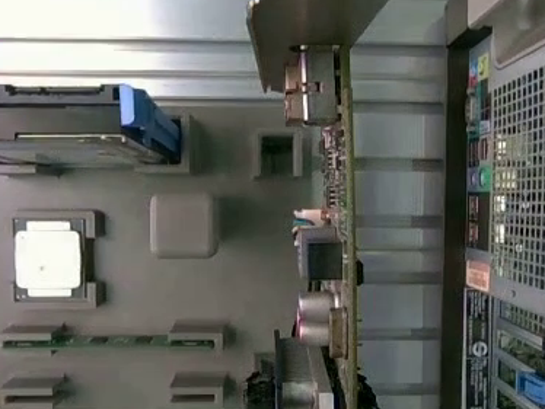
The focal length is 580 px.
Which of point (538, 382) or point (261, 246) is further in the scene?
point (261, 246)

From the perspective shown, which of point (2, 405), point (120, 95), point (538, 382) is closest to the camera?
point (120, 95)

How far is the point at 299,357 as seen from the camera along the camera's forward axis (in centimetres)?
13.3

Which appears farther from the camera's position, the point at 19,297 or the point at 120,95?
the point at 19,297

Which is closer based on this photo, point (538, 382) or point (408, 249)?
point (538, 382)

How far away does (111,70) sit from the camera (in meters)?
0.398

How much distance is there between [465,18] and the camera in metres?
0.351

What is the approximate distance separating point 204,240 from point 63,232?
163 mm

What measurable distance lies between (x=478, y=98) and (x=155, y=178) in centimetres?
21.7

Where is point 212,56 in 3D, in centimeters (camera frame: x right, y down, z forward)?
(-4.1, -10.2, 39.8)

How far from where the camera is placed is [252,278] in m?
0.394

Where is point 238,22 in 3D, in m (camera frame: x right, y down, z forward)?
(-0.023, -0.125, 0.398)

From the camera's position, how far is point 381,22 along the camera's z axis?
1.307ft

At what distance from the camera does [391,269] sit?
0.400 meters

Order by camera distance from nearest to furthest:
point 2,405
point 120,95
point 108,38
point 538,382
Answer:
point 120,95, point 538,382, point 2,405, point 108,38

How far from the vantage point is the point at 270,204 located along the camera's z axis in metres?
0.394

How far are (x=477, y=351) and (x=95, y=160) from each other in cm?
27.8

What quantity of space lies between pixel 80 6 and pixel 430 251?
29.5 cm

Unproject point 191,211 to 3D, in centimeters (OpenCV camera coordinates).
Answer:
(-3.5, 0.3, 25.2)

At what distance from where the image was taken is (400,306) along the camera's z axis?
40.0 centimetres

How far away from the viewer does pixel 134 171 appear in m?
0.390

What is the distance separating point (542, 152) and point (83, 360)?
0.313 meters

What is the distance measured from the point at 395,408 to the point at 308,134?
0.202 meters
